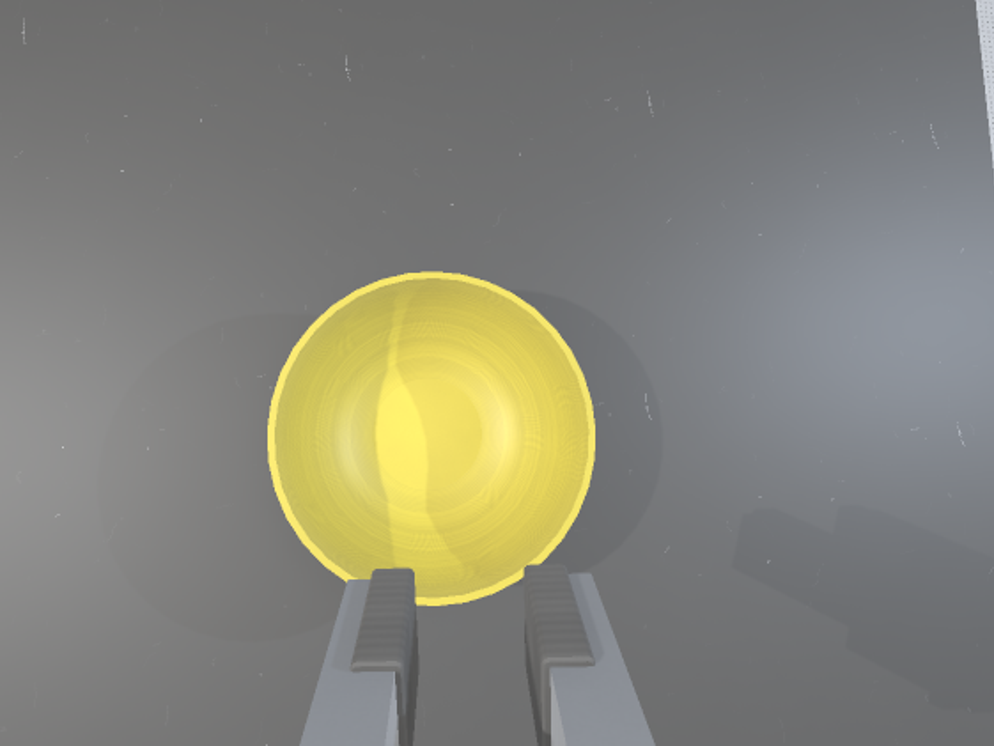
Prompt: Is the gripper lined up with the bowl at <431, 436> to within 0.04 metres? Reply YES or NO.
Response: YES

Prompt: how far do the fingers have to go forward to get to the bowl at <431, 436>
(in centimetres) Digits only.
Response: 18.2

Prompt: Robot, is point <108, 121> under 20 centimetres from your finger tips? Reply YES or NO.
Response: NO

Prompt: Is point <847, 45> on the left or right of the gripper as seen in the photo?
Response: right

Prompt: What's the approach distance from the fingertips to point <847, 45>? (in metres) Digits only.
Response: 0.295

